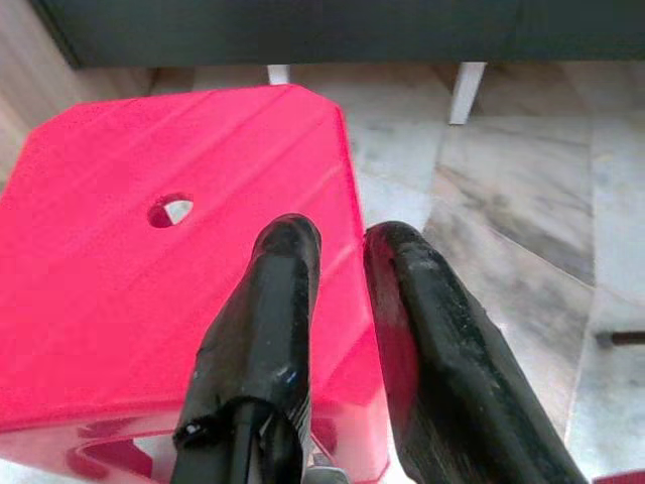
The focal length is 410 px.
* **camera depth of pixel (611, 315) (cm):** 69
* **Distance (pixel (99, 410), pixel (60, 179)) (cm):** 19
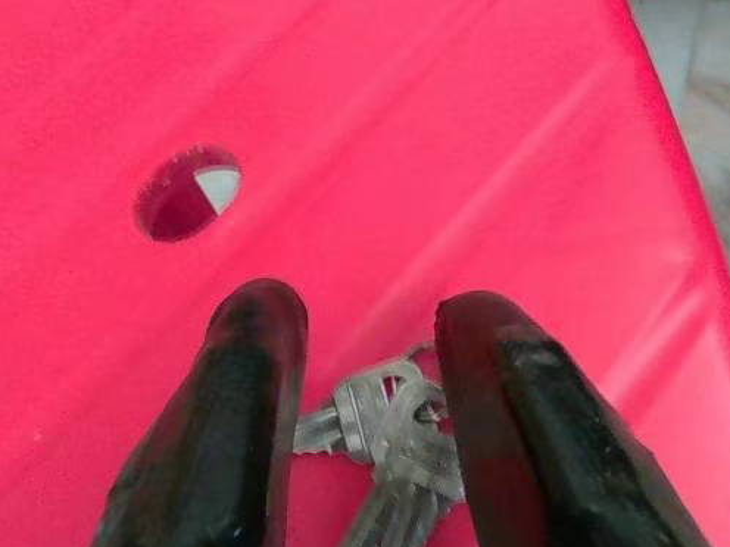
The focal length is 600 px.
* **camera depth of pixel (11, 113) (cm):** 21
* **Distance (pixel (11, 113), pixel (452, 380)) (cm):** 19
